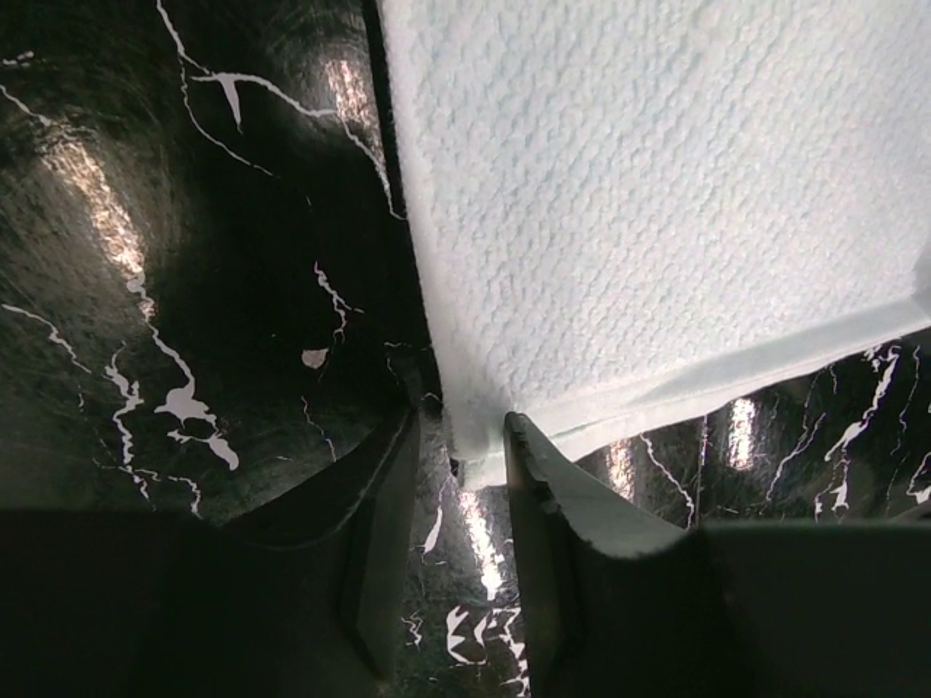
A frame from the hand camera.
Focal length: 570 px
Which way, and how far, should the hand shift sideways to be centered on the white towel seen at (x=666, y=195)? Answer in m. Right by 0.051 m
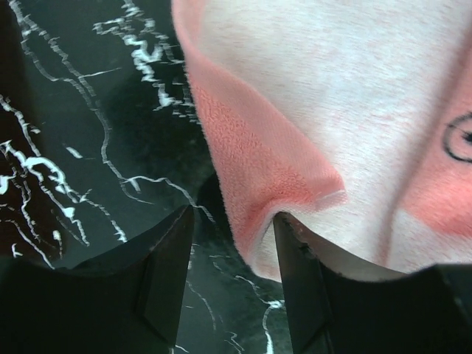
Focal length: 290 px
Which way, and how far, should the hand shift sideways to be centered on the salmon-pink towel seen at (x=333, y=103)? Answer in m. Right by 0.048 m
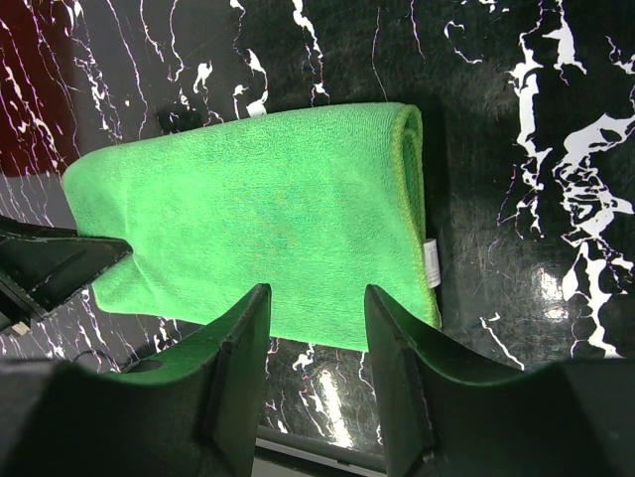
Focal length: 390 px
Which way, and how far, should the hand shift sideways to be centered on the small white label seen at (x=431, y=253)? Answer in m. Right by 0.060 m
